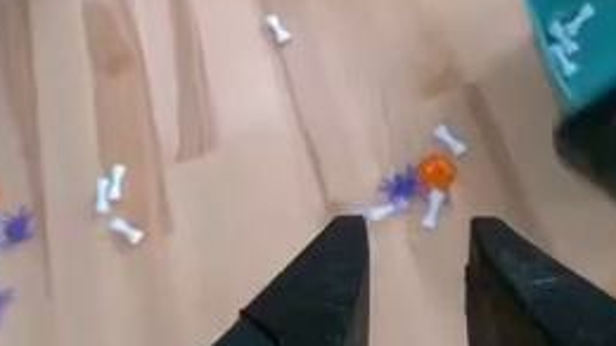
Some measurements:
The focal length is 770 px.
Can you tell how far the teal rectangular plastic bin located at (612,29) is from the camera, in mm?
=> The depth is 485 mm.
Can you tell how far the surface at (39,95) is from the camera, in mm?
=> The depth is 589 mm.
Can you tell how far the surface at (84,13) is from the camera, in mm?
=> The depth is 613 mm.
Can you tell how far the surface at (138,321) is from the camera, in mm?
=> The depth is 490 mm.
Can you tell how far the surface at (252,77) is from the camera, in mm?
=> The depth is 547 mm.
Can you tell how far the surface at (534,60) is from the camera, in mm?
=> The depth is 496 mm.
